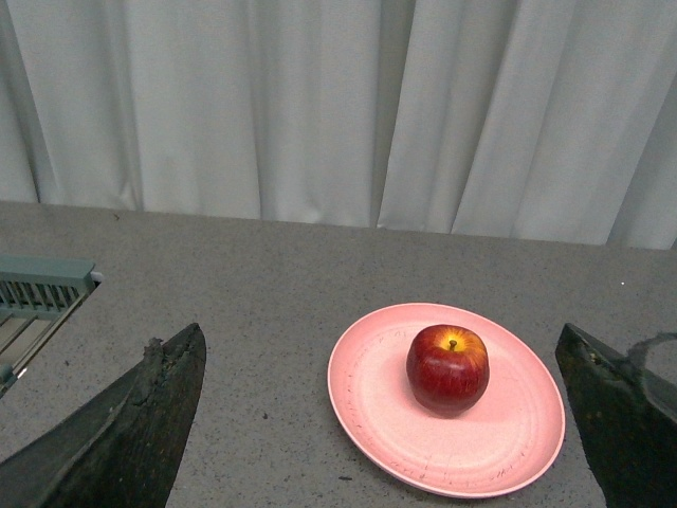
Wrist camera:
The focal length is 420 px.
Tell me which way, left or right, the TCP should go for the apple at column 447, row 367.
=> right
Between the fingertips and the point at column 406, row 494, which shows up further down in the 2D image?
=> the point at column 406, row 494
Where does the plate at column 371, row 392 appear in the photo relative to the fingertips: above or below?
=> below
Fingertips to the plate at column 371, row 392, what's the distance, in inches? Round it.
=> 14in
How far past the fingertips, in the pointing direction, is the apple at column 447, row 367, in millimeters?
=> 196mm
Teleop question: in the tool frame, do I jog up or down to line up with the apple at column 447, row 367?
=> down
